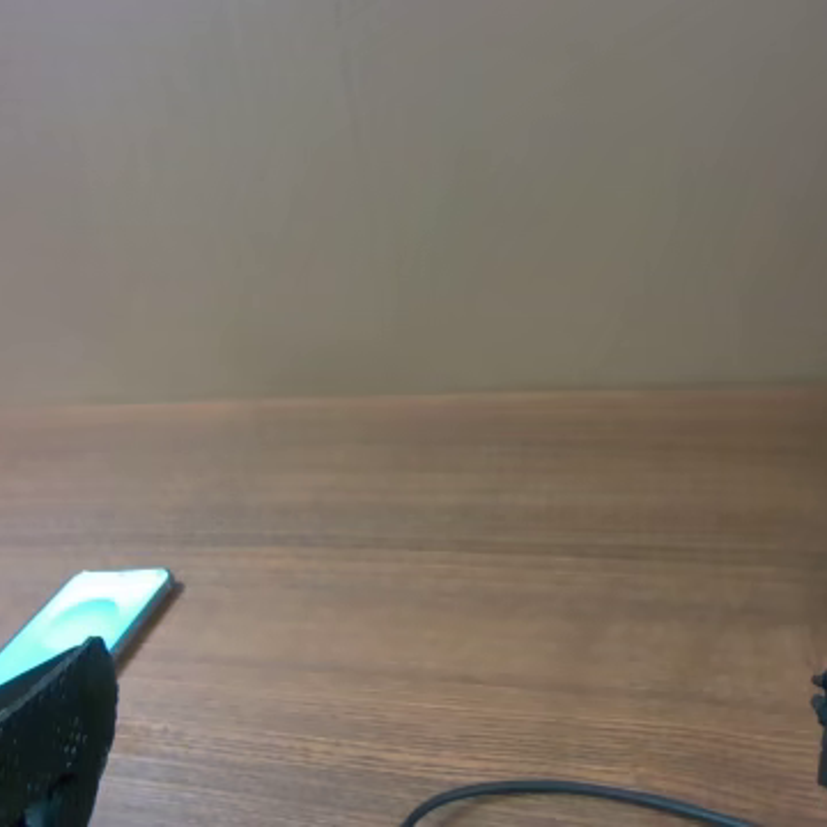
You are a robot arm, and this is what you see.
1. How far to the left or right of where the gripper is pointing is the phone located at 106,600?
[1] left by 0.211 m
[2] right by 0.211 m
1
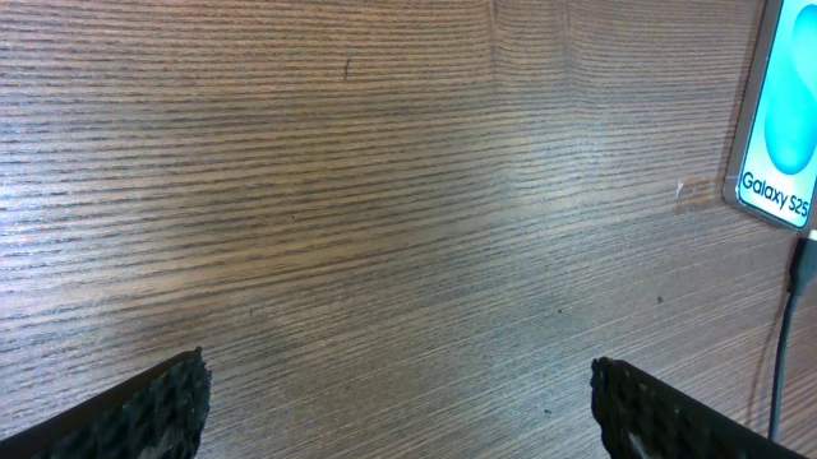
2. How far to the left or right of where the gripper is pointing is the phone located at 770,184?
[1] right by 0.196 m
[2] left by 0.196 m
1
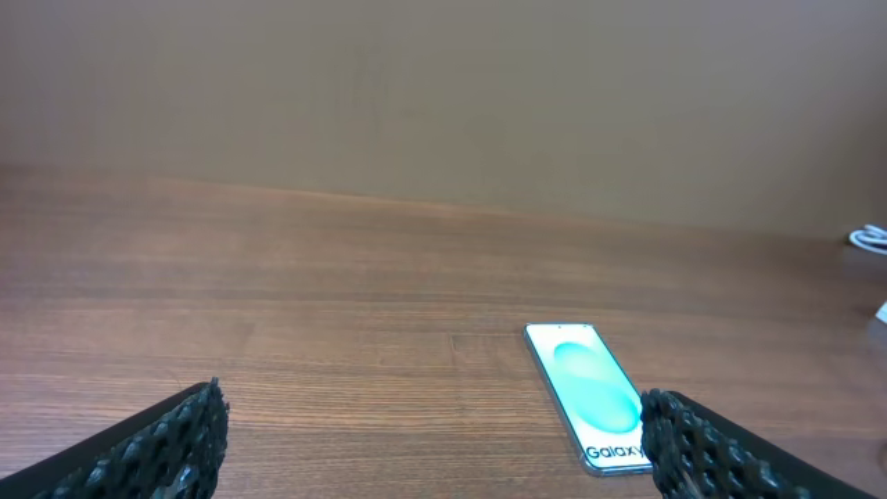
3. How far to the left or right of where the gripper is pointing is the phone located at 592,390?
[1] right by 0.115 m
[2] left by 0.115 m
1
